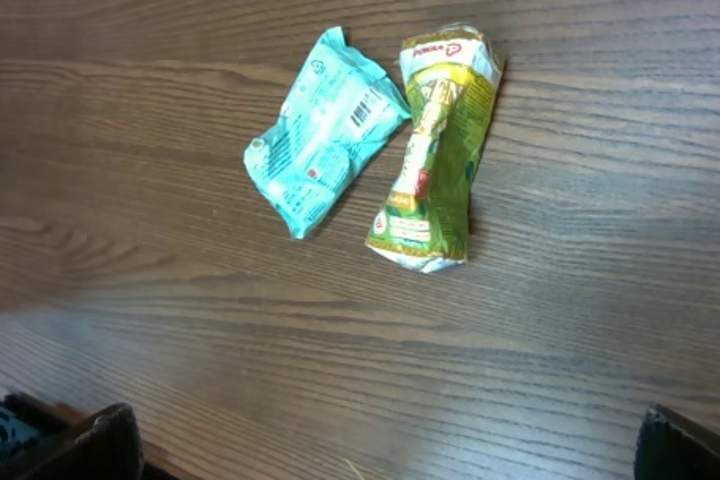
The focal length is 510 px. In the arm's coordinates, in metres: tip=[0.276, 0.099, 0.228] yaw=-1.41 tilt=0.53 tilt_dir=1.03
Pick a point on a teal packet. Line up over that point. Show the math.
Teal packet: at (343, 114)
Going straight down, the gripper lands at: (547, 270)
Offset right in the image: about -0.128 m
Offset up in the image: about 0.098 m
Image right, in the arm's axes = (cos(yaw), sin(yaw)) = (cos(-1.41), sin(-1.41)) = (0.160, -0.987)
Image up, in the arm's axes = (-sin(yaw), cos(yaw)) = (0.987, 0.160)
Move = offset right * image right + offset up * image up = -0.128 * (0.160, -0.987) + 0.098 * (0.987, 0.160) = (0.076, 0.142) m
New position = tip + move = (0.276, 0.099) + (0.076, 0.142) = (0.352, 0.241) m
Distance to move = sqrt(0.076^2 + 0.142^2) = 0.161 m
Lined up already (within 0.02 m)? 0.161 >= 0.02, so no
